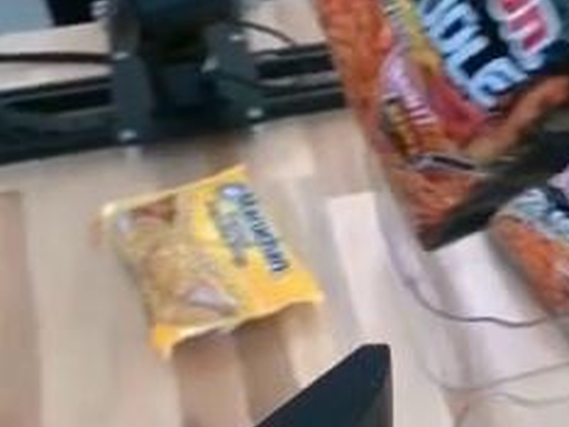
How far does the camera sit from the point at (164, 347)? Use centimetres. 55.9 cm, roughly.
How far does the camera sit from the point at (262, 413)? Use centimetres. 54.2 cm, roughly.
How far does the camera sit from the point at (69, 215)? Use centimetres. 67.9 cm, roughly.
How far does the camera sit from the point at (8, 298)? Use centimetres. 63.0 cm, roughly.
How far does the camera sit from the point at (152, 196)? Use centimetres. 64.7 cm, roughly.
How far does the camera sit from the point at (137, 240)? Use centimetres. 60.5 cm, roughly.
